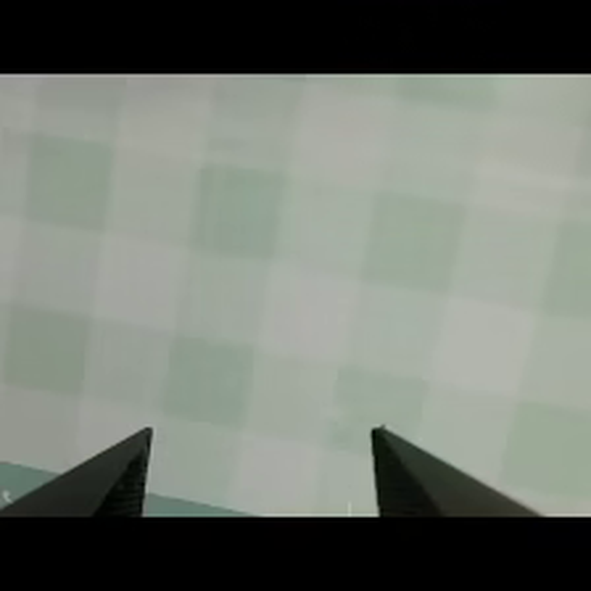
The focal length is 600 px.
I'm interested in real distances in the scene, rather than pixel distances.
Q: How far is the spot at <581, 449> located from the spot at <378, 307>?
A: approx. 111mm
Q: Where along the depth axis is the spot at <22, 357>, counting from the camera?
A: approx. 307mm
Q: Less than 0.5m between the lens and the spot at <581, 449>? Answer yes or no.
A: yes
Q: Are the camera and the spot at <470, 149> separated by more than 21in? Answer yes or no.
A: no
